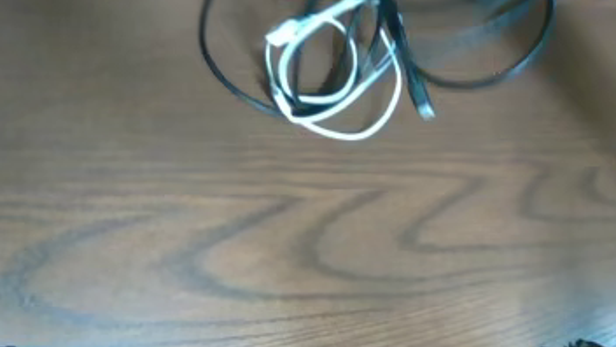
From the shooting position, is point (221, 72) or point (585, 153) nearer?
point (221, 72)

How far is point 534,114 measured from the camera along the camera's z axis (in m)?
0.578

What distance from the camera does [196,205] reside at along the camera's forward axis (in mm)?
404

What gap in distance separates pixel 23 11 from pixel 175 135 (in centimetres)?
13.1

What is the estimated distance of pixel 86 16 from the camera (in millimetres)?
391

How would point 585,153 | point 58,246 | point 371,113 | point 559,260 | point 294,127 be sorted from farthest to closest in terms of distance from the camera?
point 585,153, point 559,260, point 371,113, point 294,127, point 58,246

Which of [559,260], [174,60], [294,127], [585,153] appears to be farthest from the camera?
[585,153]

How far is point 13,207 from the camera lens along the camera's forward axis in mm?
349

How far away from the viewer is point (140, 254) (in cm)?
38.1

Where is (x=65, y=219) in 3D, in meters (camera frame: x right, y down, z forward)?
(-0.158, 0.030, 0.362)

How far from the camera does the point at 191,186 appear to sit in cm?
40.5

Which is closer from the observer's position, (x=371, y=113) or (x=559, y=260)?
(x=371, y=113)

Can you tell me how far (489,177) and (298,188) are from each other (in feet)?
0.650

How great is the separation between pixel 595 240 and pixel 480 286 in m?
0.163

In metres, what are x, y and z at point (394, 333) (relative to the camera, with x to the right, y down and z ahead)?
(0.069, 0.129, 0.461)

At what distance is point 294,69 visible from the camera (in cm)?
46.1

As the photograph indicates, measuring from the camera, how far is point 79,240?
364 millimetres

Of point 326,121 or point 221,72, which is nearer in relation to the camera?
point 221,72

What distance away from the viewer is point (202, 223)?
40.4 cm

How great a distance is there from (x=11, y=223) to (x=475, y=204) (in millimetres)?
381

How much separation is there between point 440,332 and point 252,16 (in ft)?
0.989

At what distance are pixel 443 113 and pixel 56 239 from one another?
1.128 ft

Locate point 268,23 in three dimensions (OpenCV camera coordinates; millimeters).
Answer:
(-32, -120, 457)
